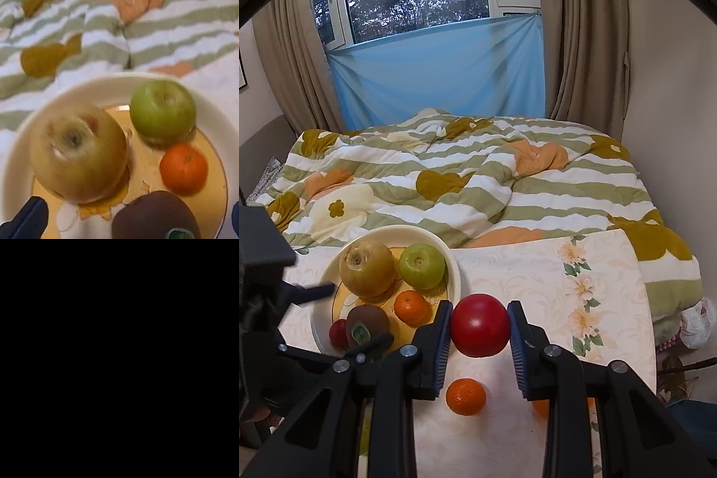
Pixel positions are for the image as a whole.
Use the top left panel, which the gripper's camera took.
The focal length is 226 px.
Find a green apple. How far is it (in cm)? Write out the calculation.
Position in the image: (163, 111)
Opposite edges: (132, 124), (195, 102)
Apparent size = sqrt((195 - 132)^2 + (124 - 102)^2) = 67 px
True size: about 5.0 cm
Depth = focal length * true size / apparent size = 226 * 5.0 / 67 = 16.9 cm
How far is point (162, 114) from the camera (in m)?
0.159
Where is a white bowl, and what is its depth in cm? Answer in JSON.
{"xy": [238, 146], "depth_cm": 16.6}
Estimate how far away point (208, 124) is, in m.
0.188
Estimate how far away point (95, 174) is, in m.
0.136
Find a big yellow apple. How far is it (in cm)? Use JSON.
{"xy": [79, 153], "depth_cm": 13.2}
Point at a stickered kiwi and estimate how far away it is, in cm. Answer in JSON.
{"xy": [155, 234], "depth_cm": 11.2}
